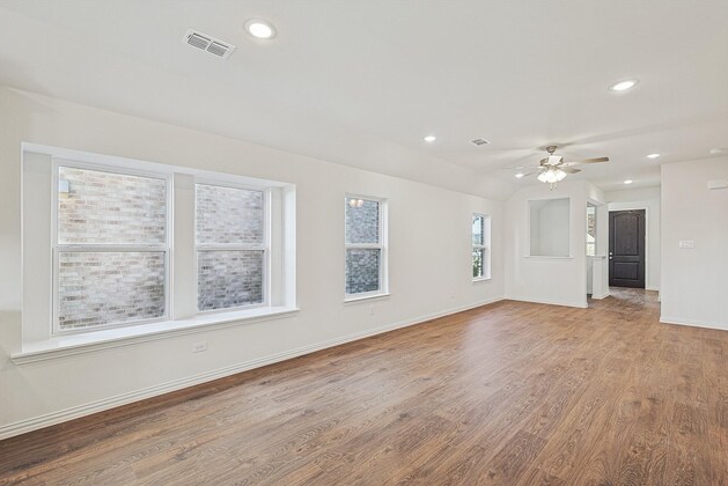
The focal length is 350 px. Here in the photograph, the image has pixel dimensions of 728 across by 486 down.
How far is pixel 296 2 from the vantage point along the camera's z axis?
186 centimetres

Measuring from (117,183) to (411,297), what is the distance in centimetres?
410

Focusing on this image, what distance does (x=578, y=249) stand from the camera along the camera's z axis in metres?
7.01

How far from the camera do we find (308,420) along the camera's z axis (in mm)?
2557

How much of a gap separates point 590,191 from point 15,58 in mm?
8724

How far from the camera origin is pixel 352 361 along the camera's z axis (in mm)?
3819

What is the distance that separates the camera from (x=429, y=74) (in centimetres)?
267

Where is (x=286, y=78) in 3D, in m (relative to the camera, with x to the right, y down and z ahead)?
(-0.60, -1.28, 2.70)

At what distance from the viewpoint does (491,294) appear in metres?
7.59

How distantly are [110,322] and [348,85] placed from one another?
2867 mm

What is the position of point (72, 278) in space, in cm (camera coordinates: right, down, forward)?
(-236, 29, 281)

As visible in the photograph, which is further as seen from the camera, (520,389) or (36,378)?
(520,389)

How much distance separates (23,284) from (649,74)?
4.89m

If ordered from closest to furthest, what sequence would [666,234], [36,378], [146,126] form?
[36,378], [146,126], [666,234]

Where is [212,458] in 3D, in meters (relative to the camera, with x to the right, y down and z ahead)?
(-0.92, 1.31, 2.10)

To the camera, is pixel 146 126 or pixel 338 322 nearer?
pixel 146 126

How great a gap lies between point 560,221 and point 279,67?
7955 millimetres

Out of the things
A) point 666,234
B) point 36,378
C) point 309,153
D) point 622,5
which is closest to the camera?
point 622,5

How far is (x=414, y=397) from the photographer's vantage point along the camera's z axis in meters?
2.94

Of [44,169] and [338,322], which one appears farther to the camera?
[338,322]

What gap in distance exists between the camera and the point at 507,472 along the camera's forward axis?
198cm

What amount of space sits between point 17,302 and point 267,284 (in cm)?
210

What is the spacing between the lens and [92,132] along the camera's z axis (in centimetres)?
262
